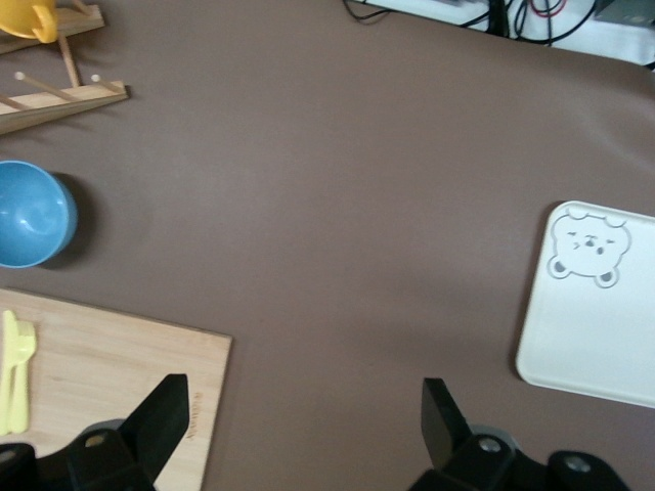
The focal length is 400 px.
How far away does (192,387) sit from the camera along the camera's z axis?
0.548 m

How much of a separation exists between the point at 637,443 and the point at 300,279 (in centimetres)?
55.0

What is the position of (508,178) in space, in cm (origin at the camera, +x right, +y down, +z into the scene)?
(25.2, -10.2, 56.1)

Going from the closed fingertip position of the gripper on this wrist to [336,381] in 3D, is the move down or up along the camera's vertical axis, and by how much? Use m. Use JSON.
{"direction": "down", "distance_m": 0.125}

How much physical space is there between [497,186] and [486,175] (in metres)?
0.023

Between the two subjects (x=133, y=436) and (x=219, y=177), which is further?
(x=219, y=177)

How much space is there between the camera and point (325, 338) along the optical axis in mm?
563

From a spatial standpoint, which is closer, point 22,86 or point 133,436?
point 133,436

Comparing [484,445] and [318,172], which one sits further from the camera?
[318,172]

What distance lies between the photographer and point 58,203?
20.86 inches

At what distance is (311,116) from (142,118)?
0.766 feet

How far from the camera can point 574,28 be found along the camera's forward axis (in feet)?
1.831

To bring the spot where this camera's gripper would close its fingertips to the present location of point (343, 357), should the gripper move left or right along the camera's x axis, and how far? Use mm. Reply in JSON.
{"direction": "right", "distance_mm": 28}

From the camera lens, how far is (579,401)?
57.6 centimetres

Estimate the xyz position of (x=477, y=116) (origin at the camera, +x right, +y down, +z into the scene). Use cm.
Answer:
(20.7, -18.9, 55.6)

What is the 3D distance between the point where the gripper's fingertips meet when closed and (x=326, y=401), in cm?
43.1

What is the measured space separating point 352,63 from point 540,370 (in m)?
0.513

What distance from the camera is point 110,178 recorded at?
54.8cm

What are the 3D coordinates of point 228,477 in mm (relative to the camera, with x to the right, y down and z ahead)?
(-147, 328, 567)

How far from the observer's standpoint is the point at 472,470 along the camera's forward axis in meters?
0.095

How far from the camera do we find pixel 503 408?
57.4 centimetres

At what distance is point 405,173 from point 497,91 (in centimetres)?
17.4

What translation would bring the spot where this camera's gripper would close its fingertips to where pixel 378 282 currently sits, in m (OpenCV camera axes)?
(0.078, -0.016, 0.398)

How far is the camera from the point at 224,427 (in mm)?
564

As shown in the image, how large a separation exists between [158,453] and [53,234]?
20.69 inches
